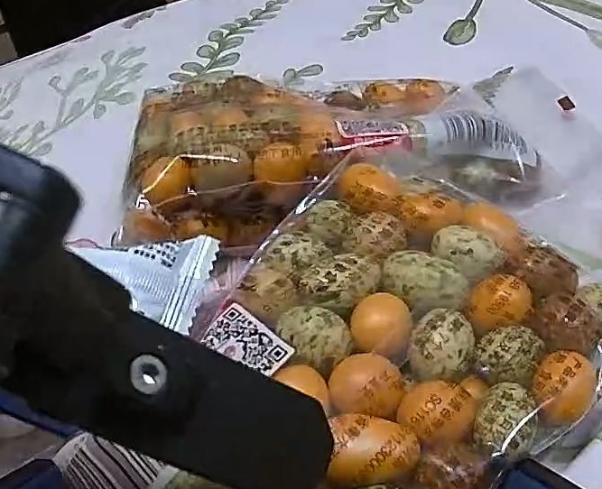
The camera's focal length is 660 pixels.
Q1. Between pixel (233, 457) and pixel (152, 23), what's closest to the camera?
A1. pixel (233, 457)

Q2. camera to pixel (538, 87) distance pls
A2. 269mm

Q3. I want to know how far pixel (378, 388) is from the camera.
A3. 126mm

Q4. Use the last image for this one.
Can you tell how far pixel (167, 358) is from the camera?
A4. 96mm

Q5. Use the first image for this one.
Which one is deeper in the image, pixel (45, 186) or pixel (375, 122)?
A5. pixel (375, 122)

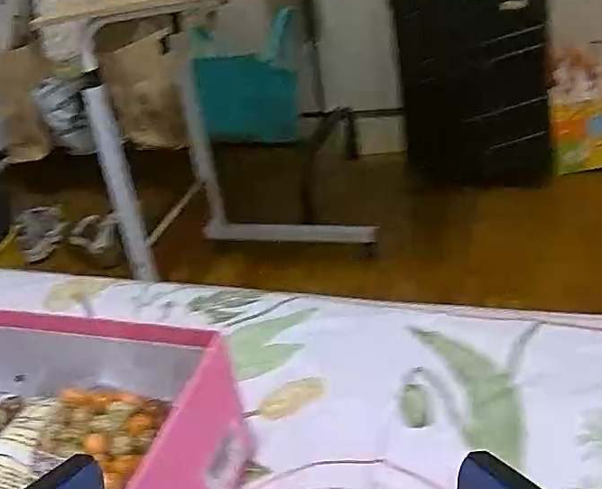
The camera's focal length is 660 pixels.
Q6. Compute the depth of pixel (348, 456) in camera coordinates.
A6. 440mm

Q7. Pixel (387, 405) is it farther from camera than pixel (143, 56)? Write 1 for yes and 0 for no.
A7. 0

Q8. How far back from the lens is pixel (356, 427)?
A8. 462mm

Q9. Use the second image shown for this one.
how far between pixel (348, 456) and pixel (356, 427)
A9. 27mm

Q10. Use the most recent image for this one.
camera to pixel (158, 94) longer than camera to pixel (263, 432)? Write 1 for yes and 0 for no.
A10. 1

